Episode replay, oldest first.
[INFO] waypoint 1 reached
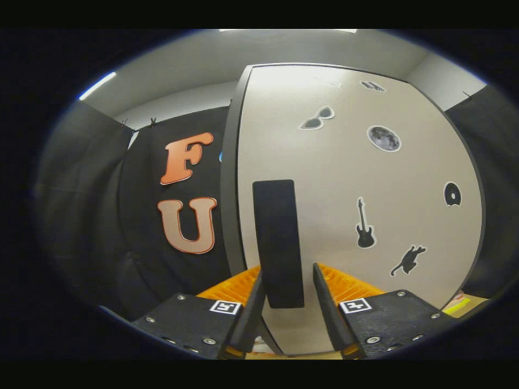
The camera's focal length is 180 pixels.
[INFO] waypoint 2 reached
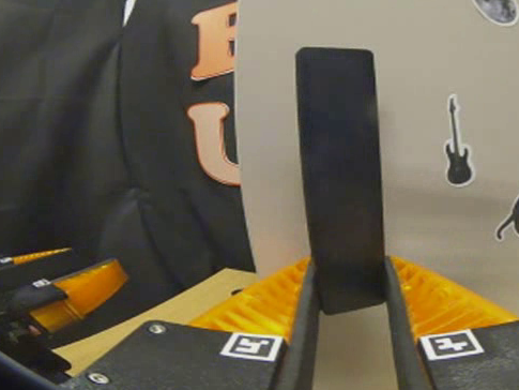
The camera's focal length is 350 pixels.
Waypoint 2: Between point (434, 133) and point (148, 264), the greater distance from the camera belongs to point (148, 264).
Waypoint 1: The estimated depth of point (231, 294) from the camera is 3.5 inches.
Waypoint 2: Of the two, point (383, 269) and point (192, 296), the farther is point (192, 296).
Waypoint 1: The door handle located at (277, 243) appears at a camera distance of 5.0 inches.
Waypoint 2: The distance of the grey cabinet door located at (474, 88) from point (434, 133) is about 1.5 inches.
